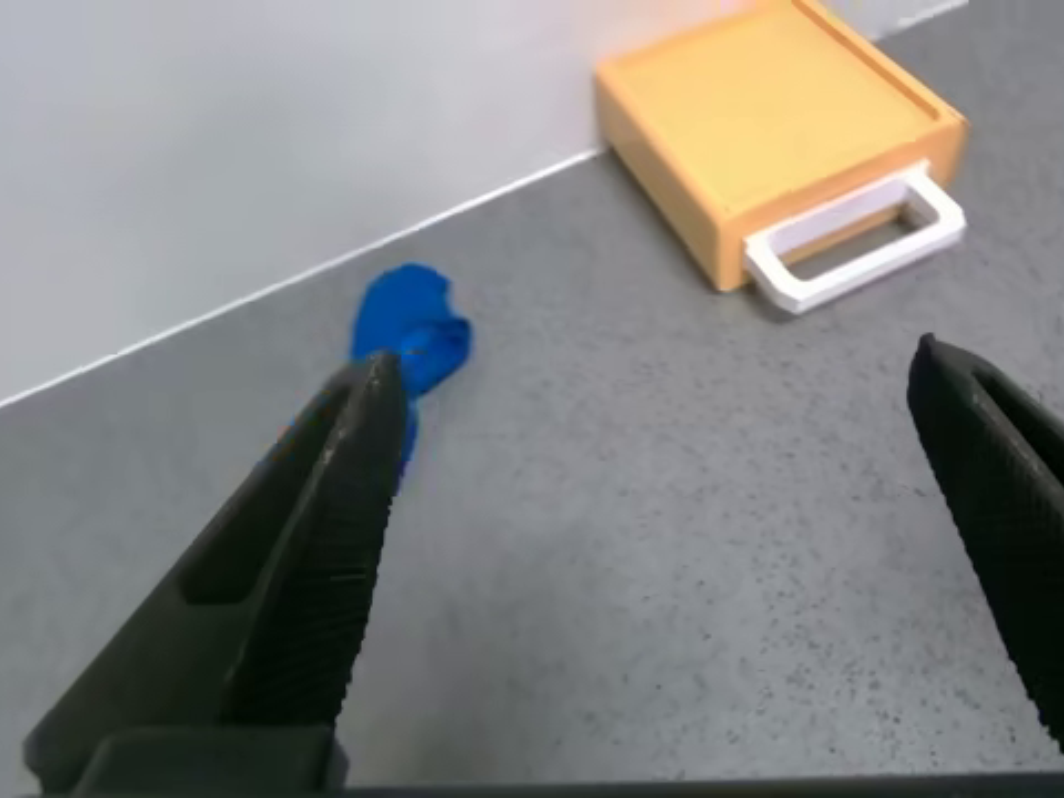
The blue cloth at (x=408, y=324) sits 50cm from the camera.
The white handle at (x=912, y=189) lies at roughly 51cm from the camera.
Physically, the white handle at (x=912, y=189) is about 15cm in length.
